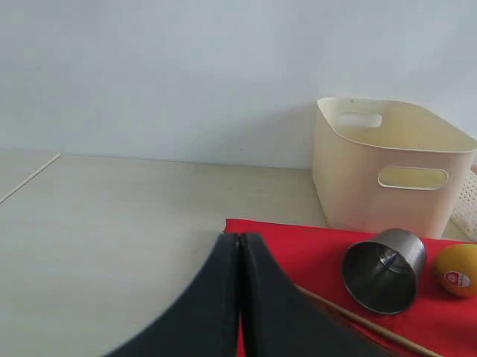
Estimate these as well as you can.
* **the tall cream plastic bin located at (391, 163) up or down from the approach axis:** down
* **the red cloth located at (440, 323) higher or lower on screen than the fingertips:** lower
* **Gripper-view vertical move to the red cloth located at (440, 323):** down
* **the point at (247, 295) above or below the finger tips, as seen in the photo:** below
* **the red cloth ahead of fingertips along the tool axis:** 0.18 m
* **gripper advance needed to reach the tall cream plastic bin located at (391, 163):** 0.30 m
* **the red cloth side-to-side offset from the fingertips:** right: 0.19 m
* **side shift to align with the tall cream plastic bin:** right: 0.18 m
